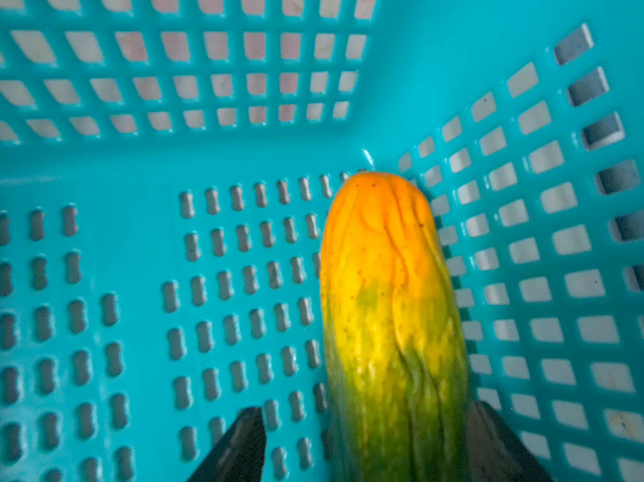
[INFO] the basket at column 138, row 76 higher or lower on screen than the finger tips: higher
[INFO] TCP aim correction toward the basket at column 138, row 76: left by 6.2 centimeters / up by 7.8 centimeters
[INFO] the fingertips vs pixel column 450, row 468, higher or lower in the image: higher
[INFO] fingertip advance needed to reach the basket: 4.6 centimeters
